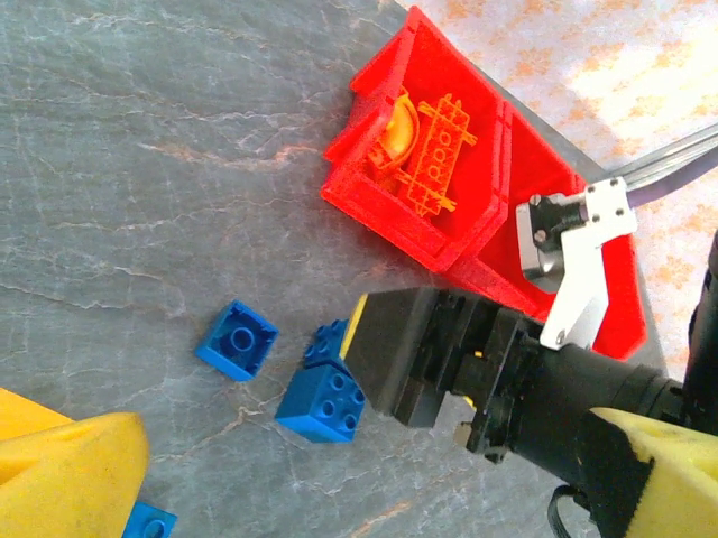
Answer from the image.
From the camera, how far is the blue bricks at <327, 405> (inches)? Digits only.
9.4

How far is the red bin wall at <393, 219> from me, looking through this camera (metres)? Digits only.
0.320

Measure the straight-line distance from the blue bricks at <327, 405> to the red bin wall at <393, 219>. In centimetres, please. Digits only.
14.4

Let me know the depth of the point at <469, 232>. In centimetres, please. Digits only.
33.8

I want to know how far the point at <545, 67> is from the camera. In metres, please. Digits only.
0.617

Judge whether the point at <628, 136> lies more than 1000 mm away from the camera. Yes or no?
No

